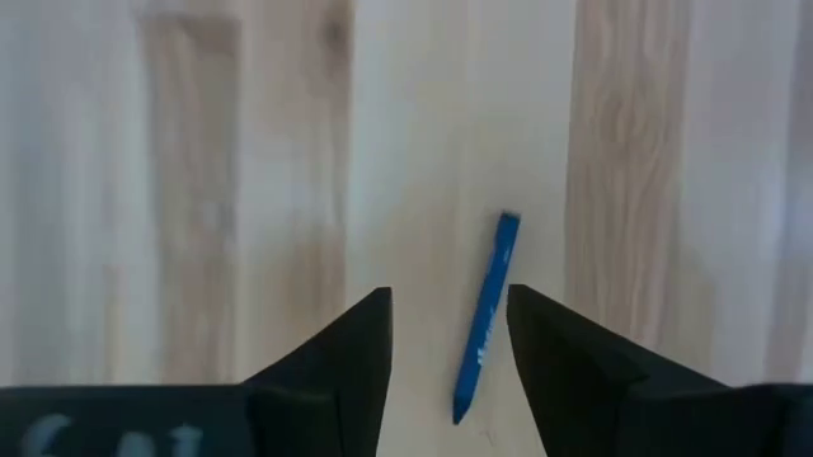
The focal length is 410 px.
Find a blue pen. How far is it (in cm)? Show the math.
Pixel: (510, 220)
Endpoints: (456, 423), (511, 213)
Size in pixels = sqrt((511 - 456)**2 + (423 - 213)**2) = 217 px
True size ~ 8.7 cm
Depth = focal length * true size / size in pixels = 410 * 8.7 / 217 = 16.4 cm
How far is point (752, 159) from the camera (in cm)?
16.5
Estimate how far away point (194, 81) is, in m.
0.157
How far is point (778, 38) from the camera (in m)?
0.163
